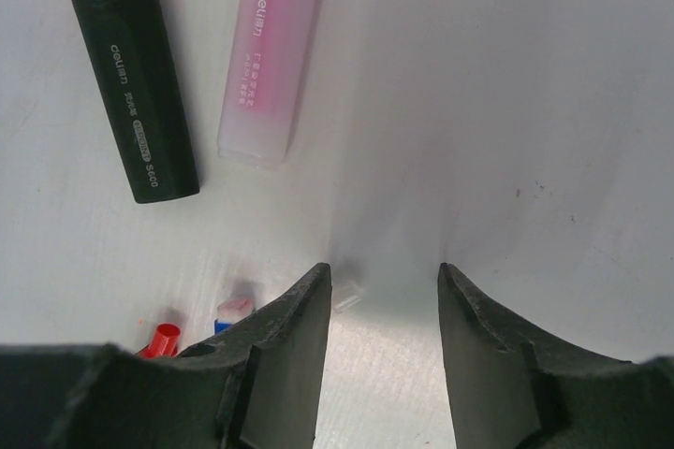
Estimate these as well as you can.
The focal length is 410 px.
[request] How far in the gripper's pointing direction does the lilac-pink highlighter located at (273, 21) lie beyond the fingertips (mm)?
[reply] about 50 mm
[request] What's the lateral misalignment of the lilac-pink highlighter relative to the jaws (mm)?
[reply] left 35 mm
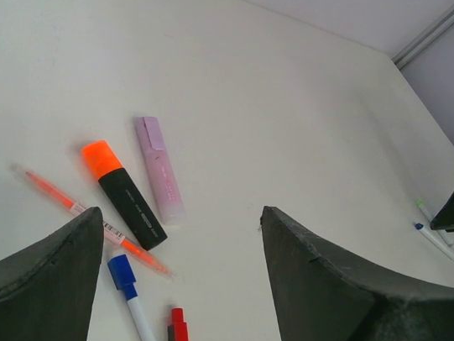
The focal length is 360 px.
[request] How far in the gripper's pointing direction does the lilac highlighter located at (162, 178) lie beyond the fingertips (mm)?
[reply] about 130 mm
[request] What's the lateral misalignment of the stubby black highlighter located at (107, 170) relative to the jaws (mm)?
[reply] left 67 mm
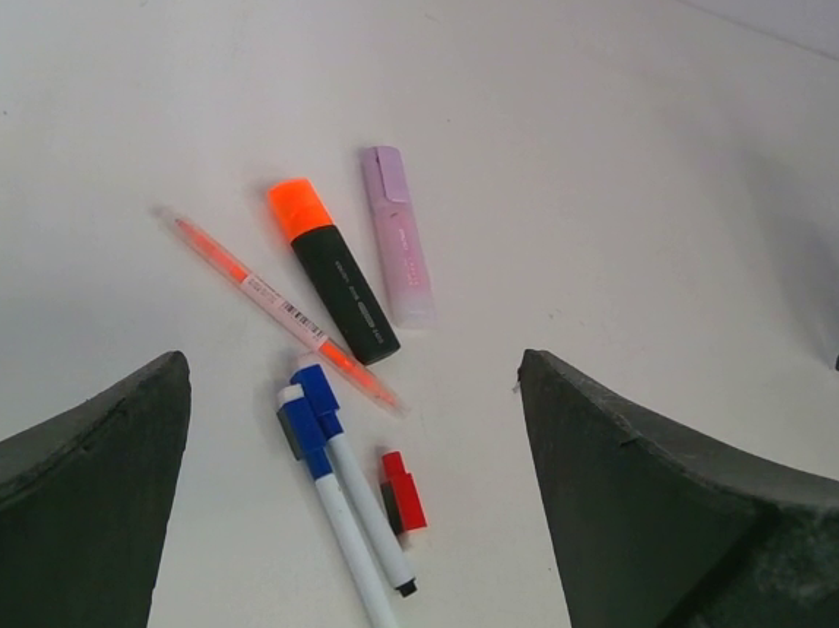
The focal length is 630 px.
[request] How far in the gripper's pointing direction does the lilac highlighter located at (405, 276) lie beyond the fingertips (mm)?
[reply] about 140 mm
[request] What's the lateral misalignment of the thin orange-red pen relative to the jaws (mm)?
[reply] left 30 mm
